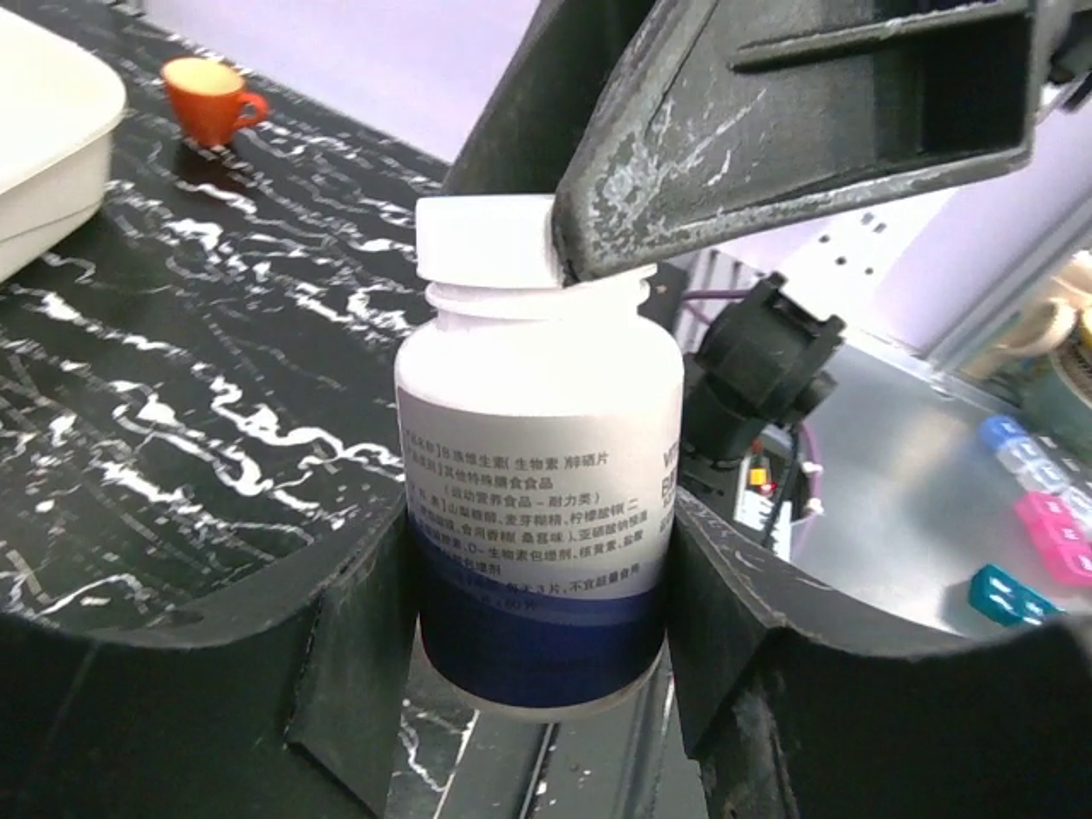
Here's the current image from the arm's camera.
### How wide does the hand have to open to take the cap? Answer in millimetres. Answer in JSON.
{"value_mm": 13}

### How far is the cap from me, looking through this camera? Answer in millimetres. Answer in JSON.
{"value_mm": 95}

